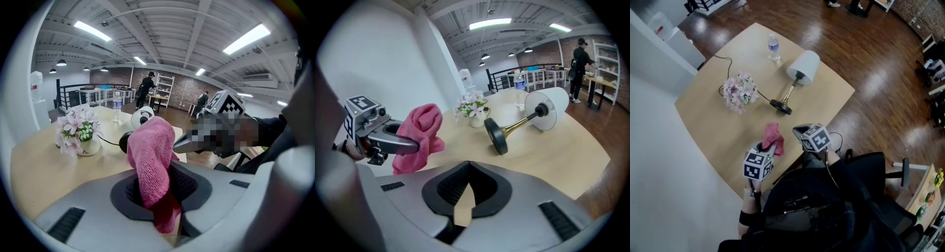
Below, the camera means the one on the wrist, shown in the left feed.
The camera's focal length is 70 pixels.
Of the two, the lamp located at <140, 118> and the cloth located at <150, 162>, the farther is the lamp.
Of the spot at pixel <114, 76> and the spot at pixel <201, 63>, the camera is farther from the spot at pixel <114, 76>.
Comparing the spot at pixel <101, 147> with the spot at pixel <119, 63>, the object at greater depth is the spot at pixel <119, 63>.
Looking through the camera, the spot at pixel <141, 70> is about 4.40 m away.
The spot at pixel <170, 116> is more remote from the camera than the spot at pixel <93, 119> by 3.14 m.
The Euclidean distance from the cloth located at <150, 162> to the lamp located at <140, 118> measures 0.42 m.
The actual distance between the spot at pixel <101, 147> and the spot at pixel <141, 70> is close to 5.71 m.
